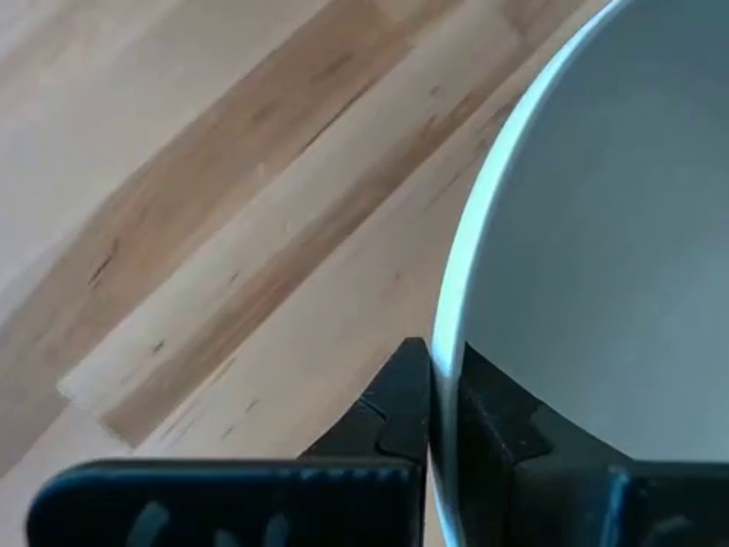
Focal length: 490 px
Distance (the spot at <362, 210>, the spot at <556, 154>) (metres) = 0.139
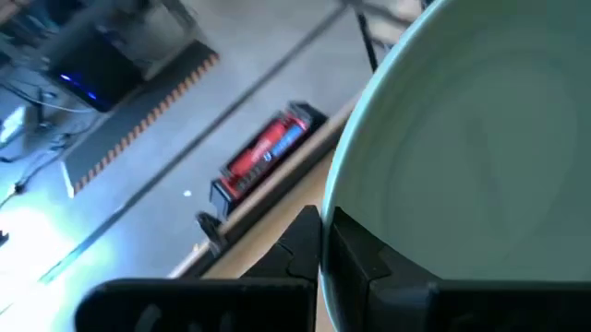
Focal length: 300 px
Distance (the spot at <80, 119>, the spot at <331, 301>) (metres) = 3.296
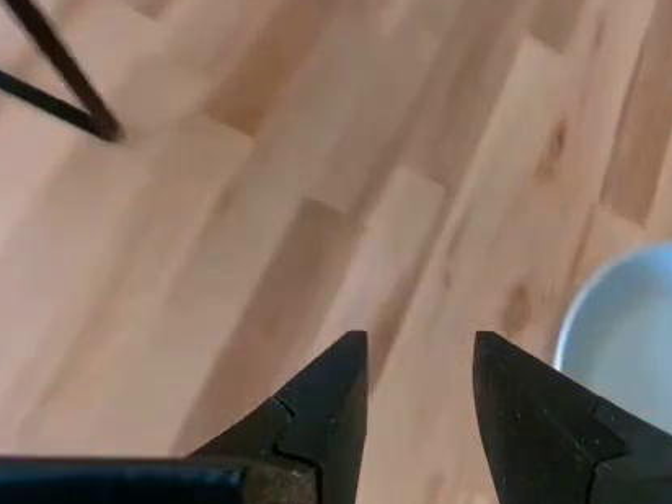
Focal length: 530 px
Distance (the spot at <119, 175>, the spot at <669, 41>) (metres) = 0.431
